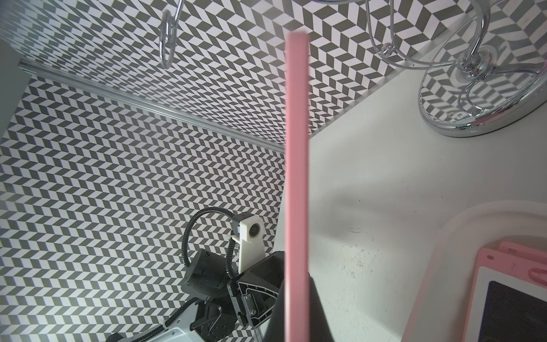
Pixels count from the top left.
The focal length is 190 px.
* **camera-to-surface at (457, 295) distance (inches):** 7.8
* **the surface at (452, 118) camera depth (inches):** 9.3
* **the surface at (247, 95) camera range (inches):** 22.9
* **measured depth of the surface at (402, 173) (inches):** 11.6
* **the surface at (502, 45)–the surface at (279, 315) distance (inches):** 12.6
* **the surface at (279, 315) camera range (inches):** 2.6
* **the surface at (50, 200) behind the surface at (502, 45) (depth) (inches):** 15.8
* **Euclidean distance the surface at (457, 295) to the surface at (247, 95) (inches):** 22.9
